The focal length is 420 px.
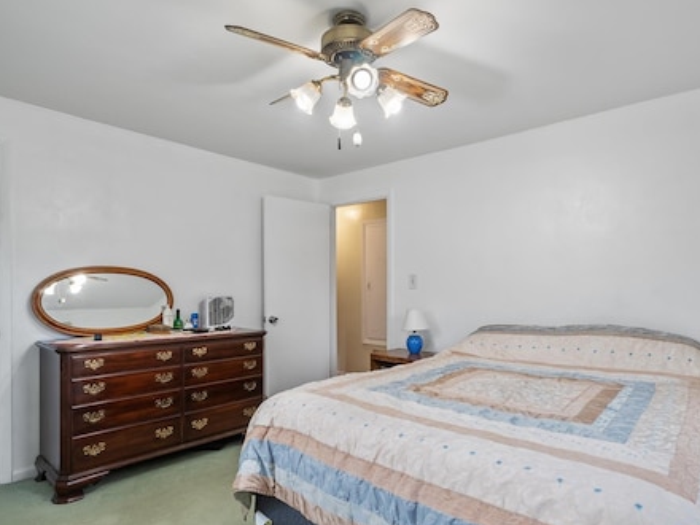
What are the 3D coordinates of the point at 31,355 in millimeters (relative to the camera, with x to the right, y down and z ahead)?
(-2145, 633, 2822)

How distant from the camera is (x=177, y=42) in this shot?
2.14 meters

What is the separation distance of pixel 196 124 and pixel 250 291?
1579mm

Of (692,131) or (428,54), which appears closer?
(428,54)

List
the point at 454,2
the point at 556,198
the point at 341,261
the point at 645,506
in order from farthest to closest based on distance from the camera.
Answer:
the point at 341,261 > the point at 556,198 > the point at 454,2 > the point at 645,506

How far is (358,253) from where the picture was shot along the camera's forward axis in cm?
583

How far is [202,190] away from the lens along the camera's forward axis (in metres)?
3.79

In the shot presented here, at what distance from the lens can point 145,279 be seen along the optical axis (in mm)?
3349

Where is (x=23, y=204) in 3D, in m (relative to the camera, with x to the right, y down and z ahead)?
(-2.16, -0.38, 2.83)

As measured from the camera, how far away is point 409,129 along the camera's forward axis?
10.9ft

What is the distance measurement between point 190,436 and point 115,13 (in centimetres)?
260

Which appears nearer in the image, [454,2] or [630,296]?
[454,2]

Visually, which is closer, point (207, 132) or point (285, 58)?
point (285, 58)

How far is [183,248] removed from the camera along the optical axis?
3635mm

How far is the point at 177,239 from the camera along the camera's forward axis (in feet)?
11.8

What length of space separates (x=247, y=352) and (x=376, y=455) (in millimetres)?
2192

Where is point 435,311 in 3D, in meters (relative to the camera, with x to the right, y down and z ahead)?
(0.76, 0.44, 3.78)

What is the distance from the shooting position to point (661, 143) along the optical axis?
9.06 feet

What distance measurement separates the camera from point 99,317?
3.10 m

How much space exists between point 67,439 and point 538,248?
11.2ft

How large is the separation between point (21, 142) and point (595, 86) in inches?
144

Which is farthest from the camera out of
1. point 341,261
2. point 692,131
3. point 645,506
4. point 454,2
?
point 341,261

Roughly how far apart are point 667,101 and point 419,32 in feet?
6.82
